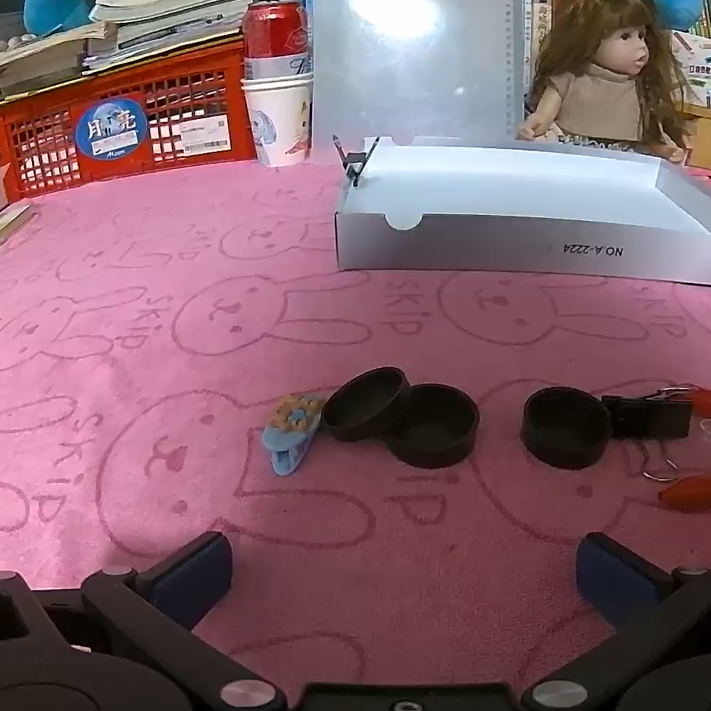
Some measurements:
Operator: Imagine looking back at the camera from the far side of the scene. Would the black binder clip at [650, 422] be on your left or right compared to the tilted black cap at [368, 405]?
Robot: Left
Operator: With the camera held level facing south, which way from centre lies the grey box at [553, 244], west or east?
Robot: West
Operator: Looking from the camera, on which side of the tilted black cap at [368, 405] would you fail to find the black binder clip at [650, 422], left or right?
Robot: Left
